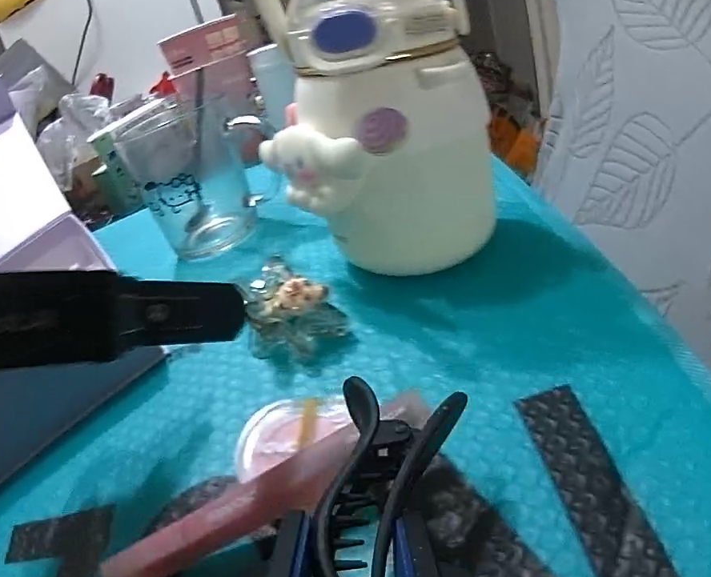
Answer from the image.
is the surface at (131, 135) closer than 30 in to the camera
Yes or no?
Yes.
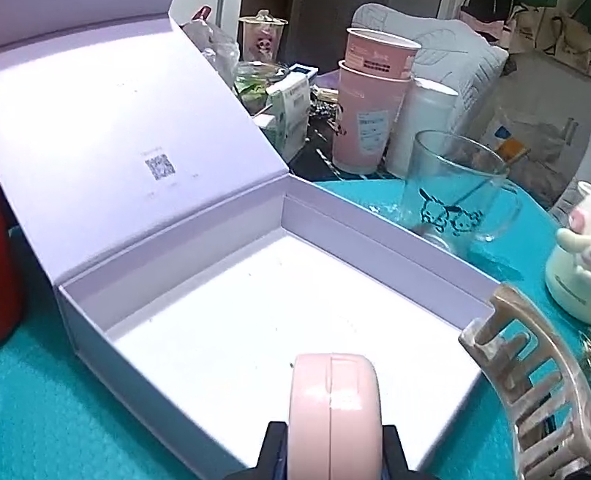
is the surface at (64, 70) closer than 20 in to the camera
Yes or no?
Yes.
